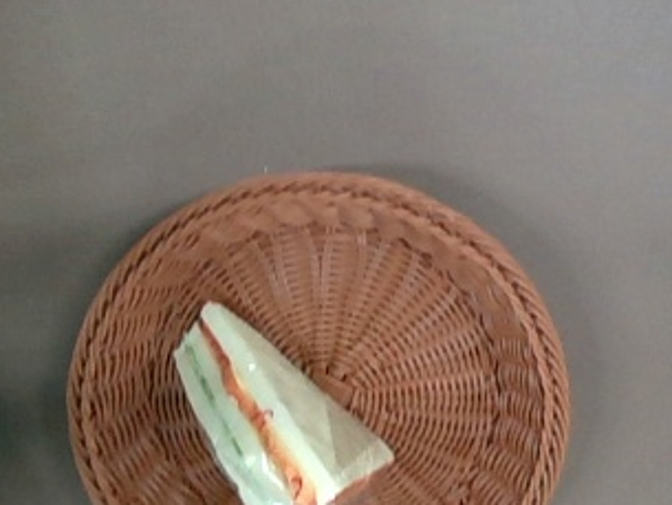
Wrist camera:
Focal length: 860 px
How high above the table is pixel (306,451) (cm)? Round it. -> 11 centimetres
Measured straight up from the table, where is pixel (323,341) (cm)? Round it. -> 2 centimetres
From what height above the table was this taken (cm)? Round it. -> 52 centimetres
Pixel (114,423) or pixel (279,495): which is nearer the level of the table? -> pixel (114,423)
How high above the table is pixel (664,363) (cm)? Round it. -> 0 centimetres
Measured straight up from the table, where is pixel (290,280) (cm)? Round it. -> 2 centimetres
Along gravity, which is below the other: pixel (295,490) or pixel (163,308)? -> pixel (163,308)
